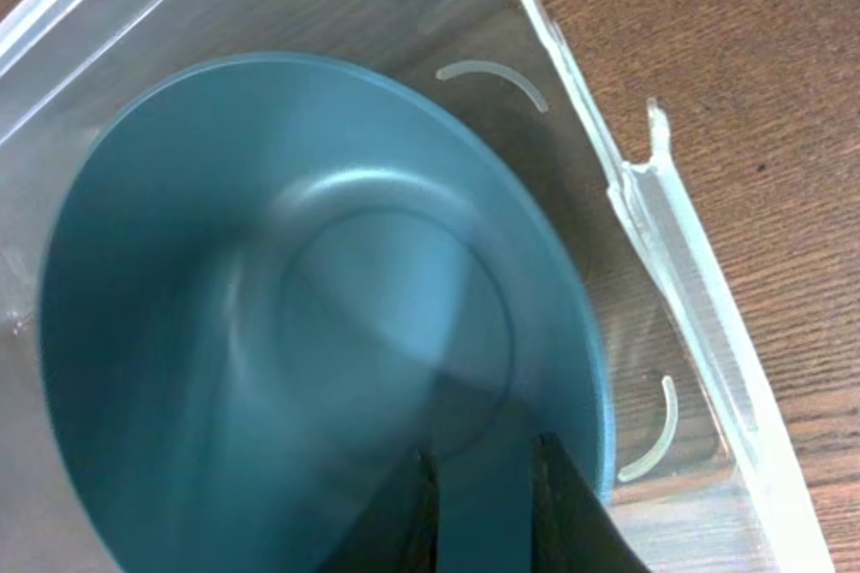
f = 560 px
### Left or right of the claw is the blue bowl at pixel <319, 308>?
Left, no doubt.

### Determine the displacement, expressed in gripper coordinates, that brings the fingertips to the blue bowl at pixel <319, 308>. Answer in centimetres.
The TCP reaches the blue bowl at pixel <319, 308> after a tool-frame translation of 5.3 cm left, 2.6 cm down and 10.1 cm forward.

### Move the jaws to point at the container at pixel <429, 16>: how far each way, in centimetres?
1.4 cm left and 6.8 cm up, then it's aligned.

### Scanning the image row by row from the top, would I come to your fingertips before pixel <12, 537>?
Yes.

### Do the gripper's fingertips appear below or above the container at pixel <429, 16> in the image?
In the image, the gripper's fingertips are below the container at pixel <429, 16>.

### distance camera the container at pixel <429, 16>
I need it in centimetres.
Estimated at 18.5 cm.

